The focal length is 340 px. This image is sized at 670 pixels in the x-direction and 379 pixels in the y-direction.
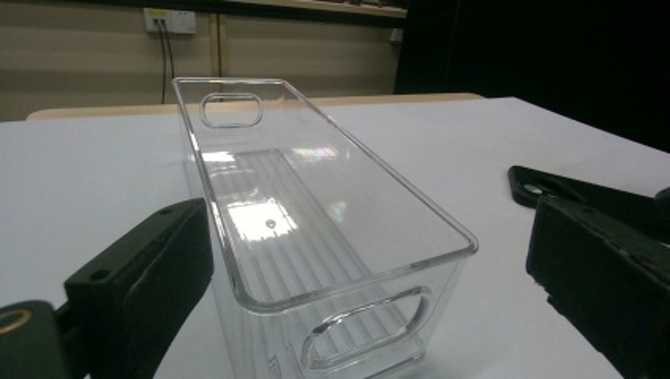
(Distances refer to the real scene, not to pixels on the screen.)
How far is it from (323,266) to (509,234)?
0.539 ft

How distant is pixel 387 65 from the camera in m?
1.900

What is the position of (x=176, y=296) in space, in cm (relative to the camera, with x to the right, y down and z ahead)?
(-3.6, 2.4, 7.6)

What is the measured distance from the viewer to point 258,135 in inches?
13.53

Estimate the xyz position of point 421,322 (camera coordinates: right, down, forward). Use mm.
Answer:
(40, 62, 160)

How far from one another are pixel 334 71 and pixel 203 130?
153.8 cm

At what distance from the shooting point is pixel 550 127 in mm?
558

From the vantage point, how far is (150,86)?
4.464 feet

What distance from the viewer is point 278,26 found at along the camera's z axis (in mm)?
1511

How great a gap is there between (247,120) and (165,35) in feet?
4.056

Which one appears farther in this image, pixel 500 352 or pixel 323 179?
pixel 323 179

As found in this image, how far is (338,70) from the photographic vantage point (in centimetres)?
176.5

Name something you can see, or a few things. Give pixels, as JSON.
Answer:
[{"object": "clear plastic bin", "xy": [316, 237]}]

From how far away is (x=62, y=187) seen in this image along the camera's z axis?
0.882ft

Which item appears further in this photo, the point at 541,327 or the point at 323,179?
the point at 323,179

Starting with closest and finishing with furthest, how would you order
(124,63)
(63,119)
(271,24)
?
(63,119) → (124,63) → (271,24)

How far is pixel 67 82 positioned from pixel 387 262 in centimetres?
148.5

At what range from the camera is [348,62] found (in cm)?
177.1
